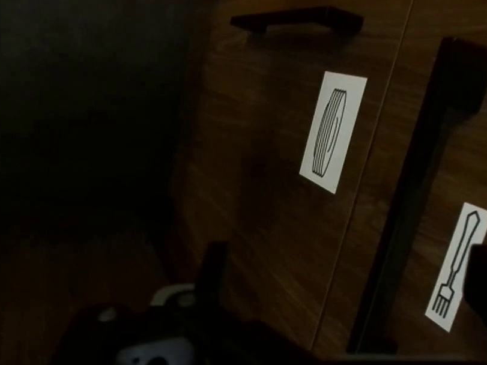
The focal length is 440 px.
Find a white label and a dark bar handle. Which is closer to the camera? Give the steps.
White label: at (341, 89), depth ≈ 36.5 cm
Dark bar handle: at (465, 64), depth ≈ 23.7 cm
Compare the depths: 23.7 < 36.5
Closer: dark bar handle
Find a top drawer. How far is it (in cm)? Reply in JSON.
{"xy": [248, 203], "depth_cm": 51.1}
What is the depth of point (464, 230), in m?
0.249
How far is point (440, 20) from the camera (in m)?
0.277
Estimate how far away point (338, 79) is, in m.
0.370
